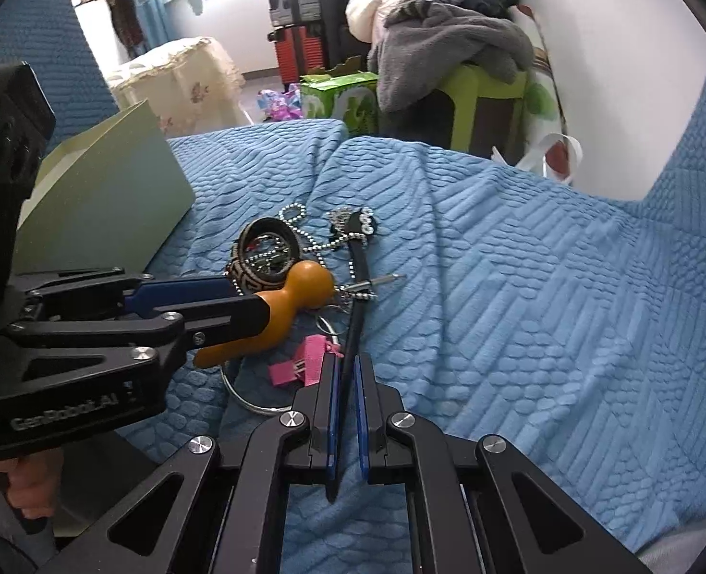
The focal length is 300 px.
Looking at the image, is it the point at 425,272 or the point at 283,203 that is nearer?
the point at 425,272

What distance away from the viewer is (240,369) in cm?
14.9

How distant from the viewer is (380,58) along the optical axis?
1.823 feet

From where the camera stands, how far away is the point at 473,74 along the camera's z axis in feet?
1.283

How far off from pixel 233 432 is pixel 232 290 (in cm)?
7.5

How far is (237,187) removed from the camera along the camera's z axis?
240 mm

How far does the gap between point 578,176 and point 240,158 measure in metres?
0.510

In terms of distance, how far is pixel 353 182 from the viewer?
0.231m

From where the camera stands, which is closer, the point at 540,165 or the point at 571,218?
the point at 571,218

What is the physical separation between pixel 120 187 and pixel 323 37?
141.7 centimetres

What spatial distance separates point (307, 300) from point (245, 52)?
2360 millimetres

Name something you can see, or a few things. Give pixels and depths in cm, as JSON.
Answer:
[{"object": "blue textured cover", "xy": [514, 301], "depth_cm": 17.0}]

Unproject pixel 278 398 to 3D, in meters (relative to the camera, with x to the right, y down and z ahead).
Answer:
(-0.038, 0.057, 0.140)

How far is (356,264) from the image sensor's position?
17.5cm

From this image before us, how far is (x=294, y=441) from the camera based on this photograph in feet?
0.237

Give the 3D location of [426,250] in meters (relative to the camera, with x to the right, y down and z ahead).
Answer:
(0.049, -0.024, 0.190)

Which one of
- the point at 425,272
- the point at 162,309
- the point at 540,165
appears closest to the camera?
the point at 162,309

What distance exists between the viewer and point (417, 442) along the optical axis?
0.068 m
